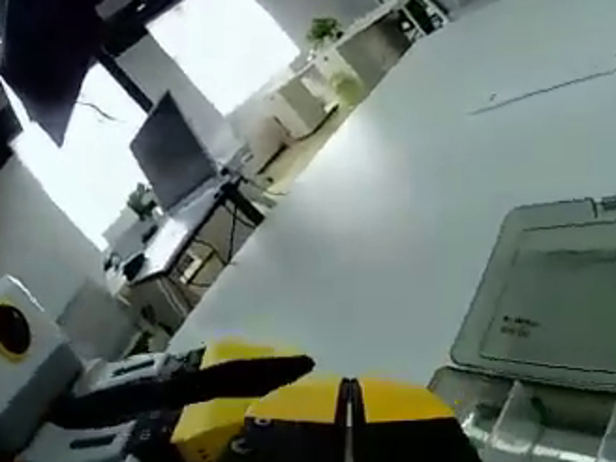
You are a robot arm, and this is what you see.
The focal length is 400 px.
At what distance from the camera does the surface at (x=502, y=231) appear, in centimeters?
Roughly 25 centimeters from the viewpoint.
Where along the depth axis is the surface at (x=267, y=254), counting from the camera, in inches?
29 inches.
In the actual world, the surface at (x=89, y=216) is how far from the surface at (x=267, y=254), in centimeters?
Somewhere around 373 centimeters.
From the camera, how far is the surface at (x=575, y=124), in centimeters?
Its depth is about 31 centimeters.
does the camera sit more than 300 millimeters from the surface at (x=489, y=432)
Nope.
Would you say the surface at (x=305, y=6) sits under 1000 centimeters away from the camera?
Yep.
